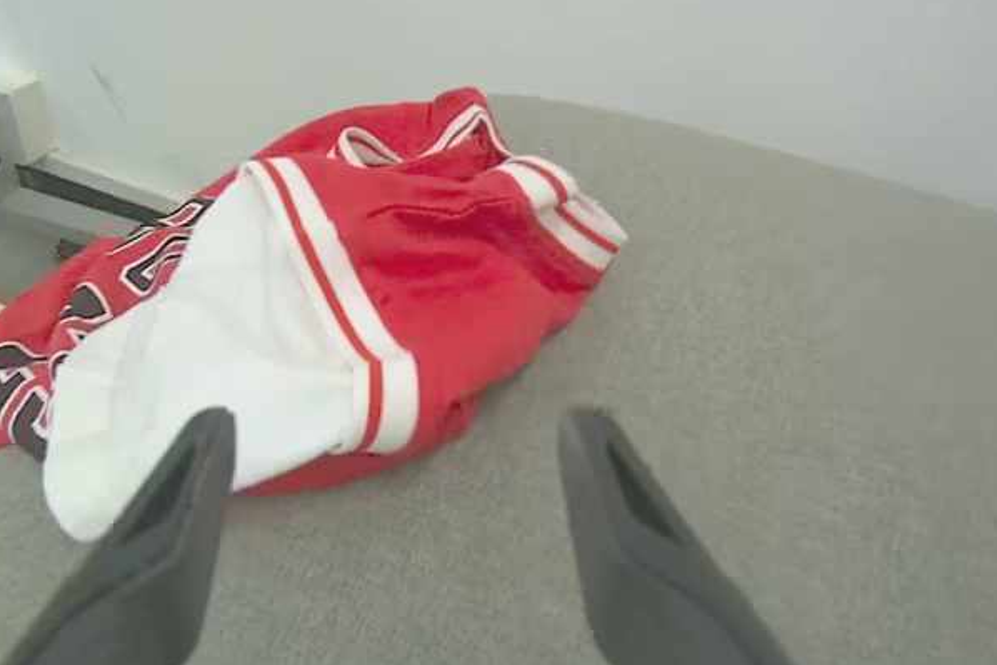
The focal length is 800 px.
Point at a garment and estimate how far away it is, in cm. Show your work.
Pixel: (384, 257)
Endpoints: (45, 470), (567, 174)
Apparent span = √((567 - 45)² + (470 - 174)²) = 600 px
Actual span ≈ 19.1 cm
Depth = focal length · actual span / apparent span = 800 · 19.1 / 600 = 25.5 cm
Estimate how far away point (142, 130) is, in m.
0.85
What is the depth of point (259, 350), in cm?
23.8
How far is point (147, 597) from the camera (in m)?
0.08
